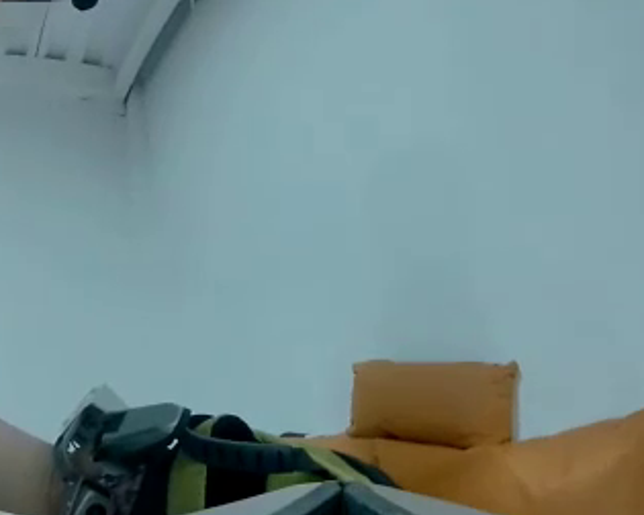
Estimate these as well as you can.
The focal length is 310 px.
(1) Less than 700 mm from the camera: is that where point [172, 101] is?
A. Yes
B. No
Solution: B
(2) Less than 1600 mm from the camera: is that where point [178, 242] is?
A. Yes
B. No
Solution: A
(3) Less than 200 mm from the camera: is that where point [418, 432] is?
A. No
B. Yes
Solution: A
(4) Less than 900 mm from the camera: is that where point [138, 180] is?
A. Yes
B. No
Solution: B
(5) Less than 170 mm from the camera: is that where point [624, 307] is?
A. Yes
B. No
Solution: B
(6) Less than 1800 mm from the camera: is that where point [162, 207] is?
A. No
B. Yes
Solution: B
